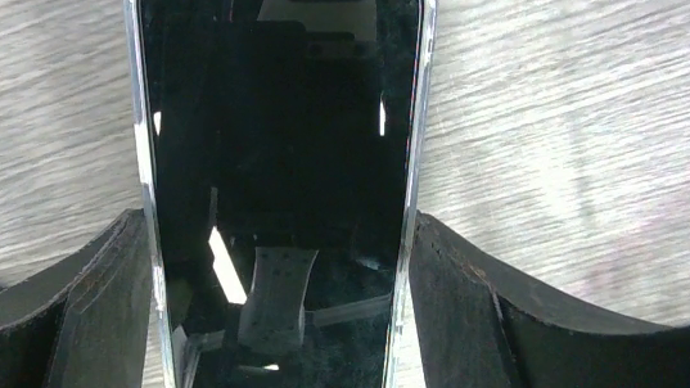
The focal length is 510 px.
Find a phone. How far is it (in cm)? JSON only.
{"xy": [279, 57], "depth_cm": 12.6}
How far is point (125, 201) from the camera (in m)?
0.167
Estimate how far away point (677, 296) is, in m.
0.178
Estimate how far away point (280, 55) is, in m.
0.126
